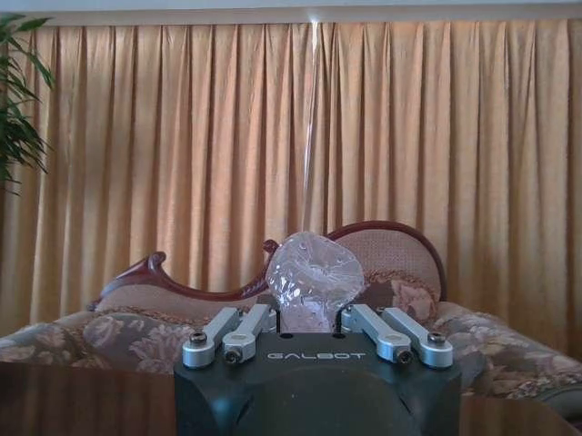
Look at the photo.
**So how far is point (x=58, y=231) from point (x=24, y=392) in m? Number only.**
2.2

**Distance from point (x=539, y=175) to point (x=245, y=258) in m? Number only.**
1.9

**Need to know the nearer one: point (x=58, y=231) or point (x=24, y=392).**
point (x=24, y=392)

**How far does point (x=210, y=194) sit from point (x=521, y=275) in m? Number only.**
2.0

**camera to point (x=245, y=258) distance pls
In m, please. Number only.**
2.2

**Point (x=151, y=184) — depth in m? Number only.**
2.3

**distance from camera to point (x=521, y=275) in m? Number only.**
2.1

